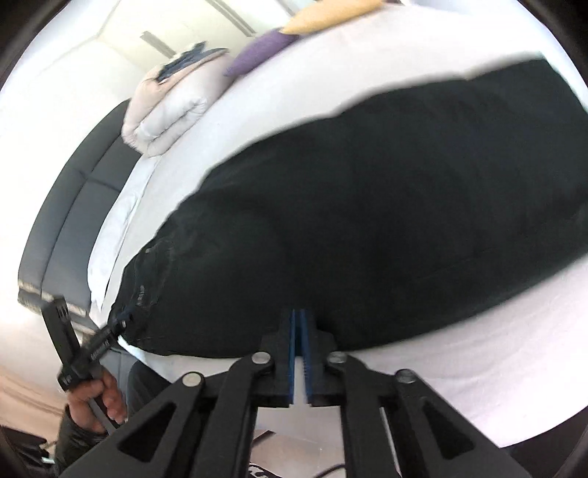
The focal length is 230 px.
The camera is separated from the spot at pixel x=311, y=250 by 17.3 cm.
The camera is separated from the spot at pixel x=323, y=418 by 12.6 cm.
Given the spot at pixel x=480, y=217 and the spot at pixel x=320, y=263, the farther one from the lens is the spot at pixel x=320, y=263.
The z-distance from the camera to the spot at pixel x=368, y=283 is 14.1 cm.
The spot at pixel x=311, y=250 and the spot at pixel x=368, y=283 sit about 5.2 cm from each other.
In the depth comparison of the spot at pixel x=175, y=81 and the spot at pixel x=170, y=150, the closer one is the spot at pixel x=175, y=81.
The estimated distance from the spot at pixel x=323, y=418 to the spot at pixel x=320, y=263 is 11.3 cm.
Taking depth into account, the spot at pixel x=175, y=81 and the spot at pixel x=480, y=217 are 130.8 cm apart.
